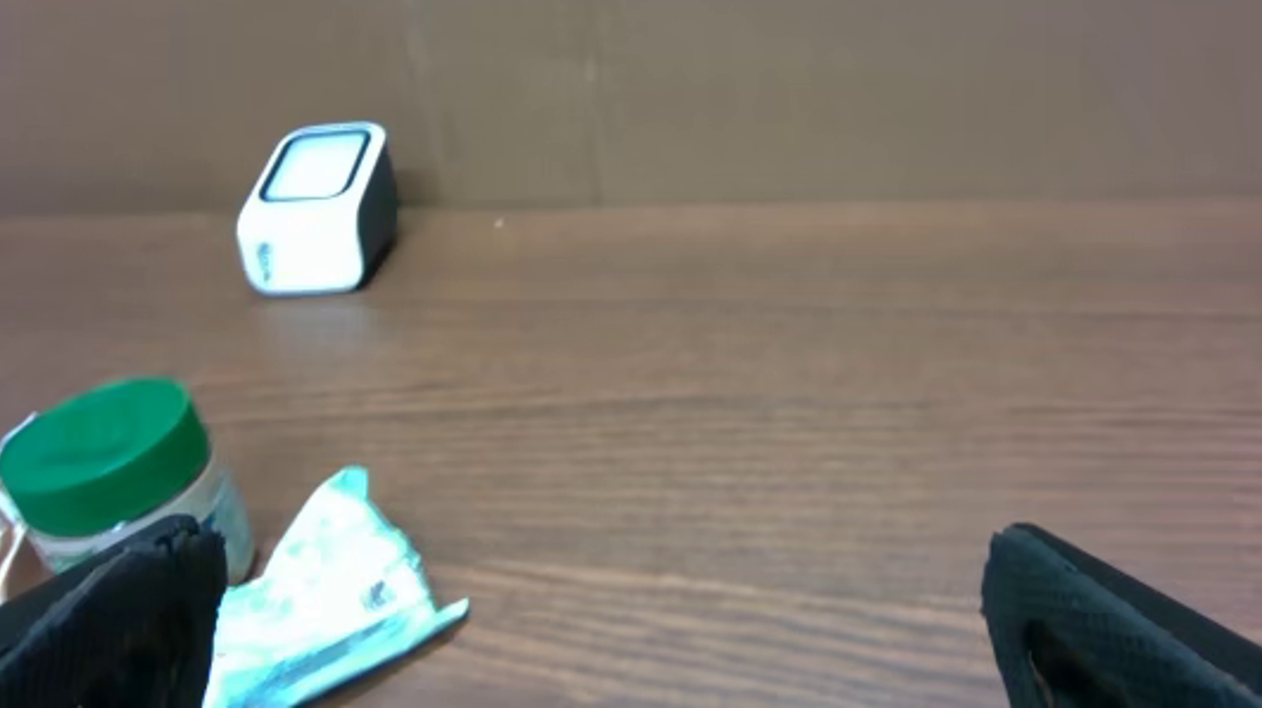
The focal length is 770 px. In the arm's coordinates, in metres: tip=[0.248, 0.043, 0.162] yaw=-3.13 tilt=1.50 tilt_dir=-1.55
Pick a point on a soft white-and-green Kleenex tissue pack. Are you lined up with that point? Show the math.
Soft white-and-green Kleenex tissue pack: at (336, 611)
Where the gripper would land if lowered vertically: below the picture
Offset right in the picture ~ -0.118 m
Offset up in the picture ~ 0.115 m
Picture right, in the arm's axes = (cos(yaw), sin(yaw)) = (cos(-3.13), sin(-3.13)) = (-1.000, -0.012)
Picture up, in the arm's axes = (-sin(yaw), cos(yaw)) = (0.012, -1.000)
Move = offset right * picture right + offset up * picture up = -0.118 * (-1.000, -0.012) + 0.115 * (0.012, -1.000) = (0.119, -0.114) m
Goal = tip + move = (0.248, 0.043) + (0.119, -0.114) = (0.367, -0.071) m
Length of the move = sqrt(0.119**2 + (-0.114)**2) = 0.165 m
Lined up (within 0.02 m)? 0.165 >= 0.02, so no
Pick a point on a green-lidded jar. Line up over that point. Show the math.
Green-lidded jar: at (110, 466)
Where the gripper would land if lowered vertically: below the picture
Offset right in the picture ~ -0.190 m
Offset up in the picture ~ 0.136 m
Picture right, in the arm's axes = (cos(yaw), sin(yaw)) = (cos(-3.13), sin(-3.13)) = (-1.000, -0.012)
Picture up, in the arm's axes = (-sin(yaw), cos(yaw)) = (0.012, -1.000)
Move = offset right * picture right + offset up * picture up = -0.190 * (-1.000, -0.012) + 0.136 * (0.012, -1.000) = (0.192, -0.134) m
Goal = tip + move = (0.248, 0.043) + (0.192, -0.134) = (0.440, -0.091) m
Length of the move = sqrt(0.192**2 + (-0.134)**2) = 0.234 m
Lined up before the move (within 0.02 m)? 0.234 >= 0.02, so no
